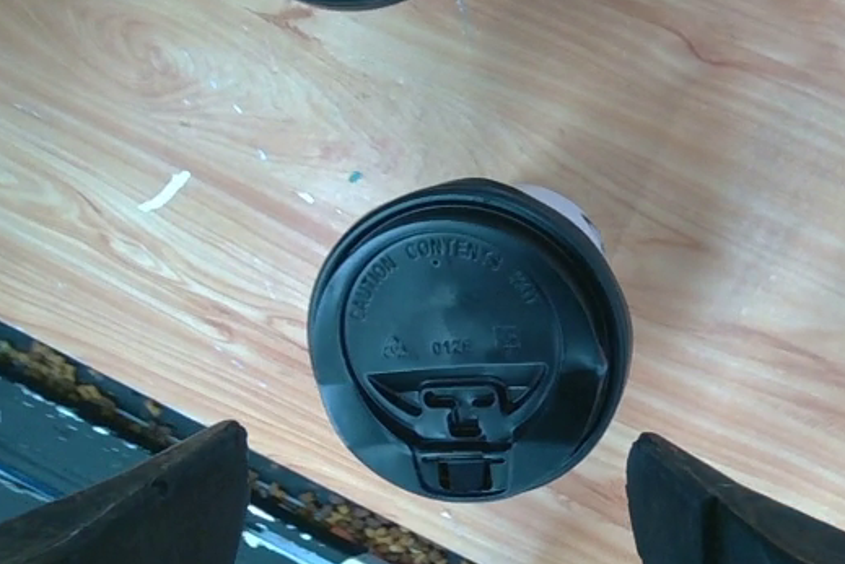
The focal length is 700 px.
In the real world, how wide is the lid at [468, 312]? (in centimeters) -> The lid at [468, 312] is roughly 8.6 cm across.
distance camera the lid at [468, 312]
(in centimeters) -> The distance between the lens and the lid at [468, 312] is 17.9 cm.
